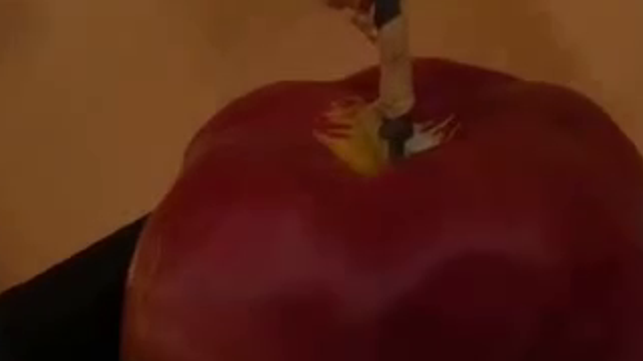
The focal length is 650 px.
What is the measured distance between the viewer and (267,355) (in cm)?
6.6

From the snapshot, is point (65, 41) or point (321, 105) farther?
point (65, 41)

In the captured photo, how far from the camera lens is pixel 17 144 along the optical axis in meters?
0.19

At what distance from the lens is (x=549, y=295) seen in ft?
0.22

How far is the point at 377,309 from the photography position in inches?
2.53

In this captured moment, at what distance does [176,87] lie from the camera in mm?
180

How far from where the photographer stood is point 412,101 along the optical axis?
80mm

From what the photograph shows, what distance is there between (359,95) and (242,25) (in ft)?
0.32

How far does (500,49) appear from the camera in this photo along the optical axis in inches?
6.81

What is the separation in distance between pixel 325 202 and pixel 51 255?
154 millimetres

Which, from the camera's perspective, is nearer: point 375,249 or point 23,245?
point 375,249

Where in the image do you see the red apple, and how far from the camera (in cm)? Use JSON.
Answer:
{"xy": [402, 287], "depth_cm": 6.4}

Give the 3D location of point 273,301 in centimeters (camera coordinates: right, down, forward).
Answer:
(-0.5, 1.2, 6.6)

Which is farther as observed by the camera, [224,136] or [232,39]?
[232,39]

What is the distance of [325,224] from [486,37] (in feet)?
0.40

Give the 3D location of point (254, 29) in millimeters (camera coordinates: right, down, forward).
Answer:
(-18, -41, 174)

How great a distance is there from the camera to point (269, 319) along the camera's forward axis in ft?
0.21

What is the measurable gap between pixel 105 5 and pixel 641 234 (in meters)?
0.15
